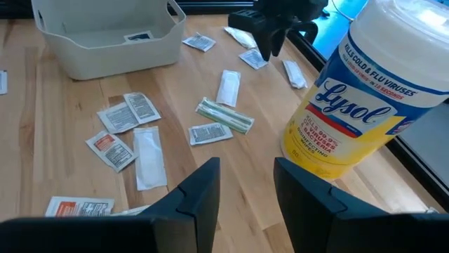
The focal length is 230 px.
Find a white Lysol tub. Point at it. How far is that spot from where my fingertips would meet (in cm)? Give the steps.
Where the fingertips would meet: pixel (250, 165), depth ≈ 10.9 cm
White Lysol tub: pixel (351, 91), depth ≈ 20.9 cm
Ahead = object depth − fingertip depth = 20.9 − 10.9 = 10.0 cm
Right of the fingertips ≈ 10.4 cm
Down from the fingertips ≈ -5.1 cm
Total distance = √(ahead² + right² + down²) = √(10.0² + 10.4² + (-5.1)²) = 15.3 cm
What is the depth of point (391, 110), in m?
0.198
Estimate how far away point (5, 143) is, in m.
0.263
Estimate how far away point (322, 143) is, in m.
0.261
